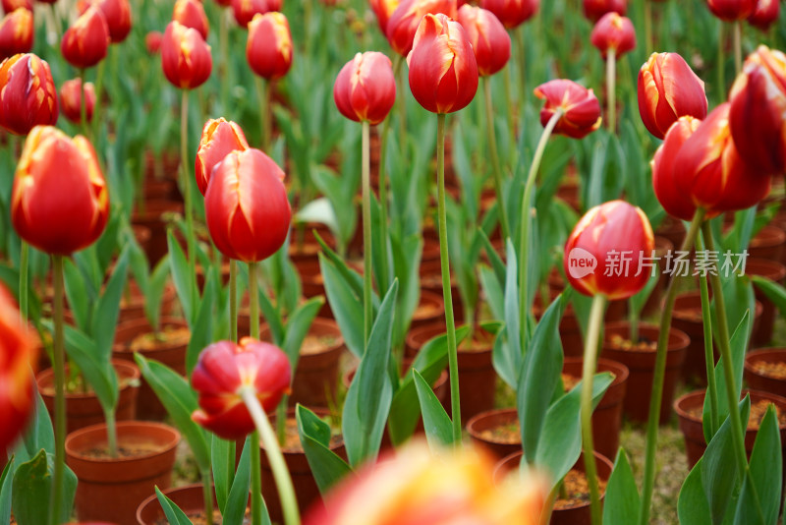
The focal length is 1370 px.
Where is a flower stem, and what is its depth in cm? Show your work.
Location: (527, 224)
Edges: (523, 350), (558, 108)
Span in the image = sqrt((558 - 523)^2 + (350 - 108)^2) = 245 px
Actual span: about 19.4 cm
Depth = focal length * actual span / span in the image = 1370 * 19.4 / 245 = 108.5 cm
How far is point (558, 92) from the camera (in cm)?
108.1
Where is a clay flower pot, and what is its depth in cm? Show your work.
Location: (88, 399)
Edges: (44, 403), (138, 391)
Span in the image = sqrt((138 - 44)^2 + (403 - 391)^2) = 95 px
Actual span: about 10.0 cm
Depth = focal length * actual span / span in the image = 1370 * 10.0 / 95 = 144.2 cm
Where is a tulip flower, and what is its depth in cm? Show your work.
Location: (669, 92)
Edges: (662, 138), (670, 53)
Span in the image = sqrt((670 - 662)^2 + (138 - 53)^2) = 85 px
Actual span: about 5.7 cm
Depth = focal length * actual span / span in the image = 1370 * 5.7 / 85 = 91.9 cm
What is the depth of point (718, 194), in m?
0.77
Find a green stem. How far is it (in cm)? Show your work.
Location: (445, 284)
Edges: (436, 116), (457, 443)
Span in the image = sqrt((457 - 436)^2 + (443 - 116)^2) = 328 px
Actual span: about 23.0 cm
Depth = focal length * actual span / span in the image = 1370 * 23.0 / 328 = 96.1 cm
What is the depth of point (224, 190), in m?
0.79
